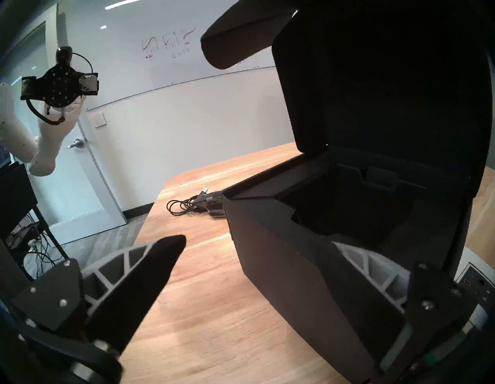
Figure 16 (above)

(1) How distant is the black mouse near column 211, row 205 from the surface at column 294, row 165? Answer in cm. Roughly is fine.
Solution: 25 cm
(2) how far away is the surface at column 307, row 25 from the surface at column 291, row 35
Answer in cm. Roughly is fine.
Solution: 3 cm
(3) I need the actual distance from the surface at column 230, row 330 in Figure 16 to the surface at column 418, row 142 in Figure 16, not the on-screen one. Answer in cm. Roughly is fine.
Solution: 33 cm
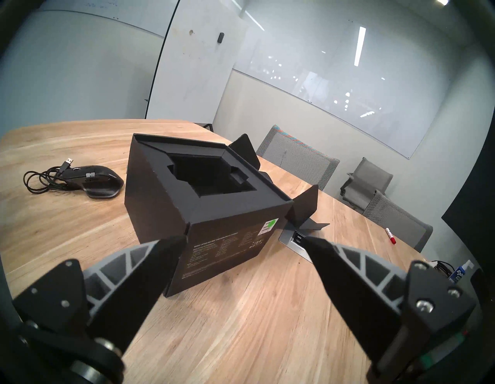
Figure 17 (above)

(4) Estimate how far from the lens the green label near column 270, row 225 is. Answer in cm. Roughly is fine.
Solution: 33 cm
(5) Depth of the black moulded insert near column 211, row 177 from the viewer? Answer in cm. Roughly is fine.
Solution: 42 cm
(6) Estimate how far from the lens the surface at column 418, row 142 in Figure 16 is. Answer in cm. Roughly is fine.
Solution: 19 cm
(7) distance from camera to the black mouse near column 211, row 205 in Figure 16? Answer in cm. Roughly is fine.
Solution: 46 cm
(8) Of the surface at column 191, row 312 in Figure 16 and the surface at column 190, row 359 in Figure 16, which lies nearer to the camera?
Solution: The surface at column 190, row 359 in Figure 16
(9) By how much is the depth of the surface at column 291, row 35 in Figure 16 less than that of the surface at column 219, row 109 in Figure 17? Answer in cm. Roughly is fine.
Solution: 275 cm
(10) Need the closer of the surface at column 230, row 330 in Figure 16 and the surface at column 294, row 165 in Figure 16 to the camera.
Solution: The surface at column 230, row 330 in Figure 16
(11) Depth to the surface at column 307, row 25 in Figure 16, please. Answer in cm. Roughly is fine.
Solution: 21 cm
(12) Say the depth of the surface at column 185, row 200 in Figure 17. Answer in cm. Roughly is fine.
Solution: 23 cm
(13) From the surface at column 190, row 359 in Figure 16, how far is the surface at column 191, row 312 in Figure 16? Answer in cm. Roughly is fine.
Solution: 7 cm
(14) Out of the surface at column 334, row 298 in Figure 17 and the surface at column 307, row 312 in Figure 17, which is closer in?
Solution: The surface at column 334, row 298 in Figure 17
